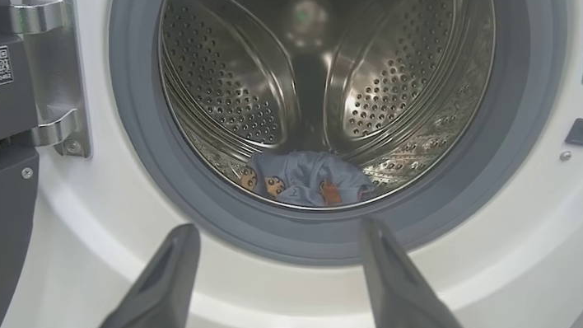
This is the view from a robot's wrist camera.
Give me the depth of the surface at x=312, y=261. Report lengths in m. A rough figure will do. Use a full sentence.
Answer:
The estimated depth of the surface at x=312, y=261 from the camera is 0.37 m.
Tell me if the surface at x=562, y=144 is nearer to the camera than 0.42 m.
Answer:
Yes.
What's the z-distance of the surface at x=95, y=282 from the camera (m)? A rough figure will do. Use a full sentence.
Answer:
Measured from the camera, the surface at x=95, y=282 is 0.34 m away.
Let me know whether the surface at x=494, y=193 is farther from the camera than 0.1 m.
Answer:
Yes.
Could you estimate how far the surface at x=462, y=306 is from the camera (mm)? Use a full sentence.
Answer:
The surface at x=462, y=306 is at a depth of 376 mm.
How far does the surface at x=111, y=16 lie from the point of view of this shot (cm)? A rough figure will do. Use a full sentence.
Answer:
Along the camera's viewing axis, the surface at x=111, y=16 is 25 cm out.
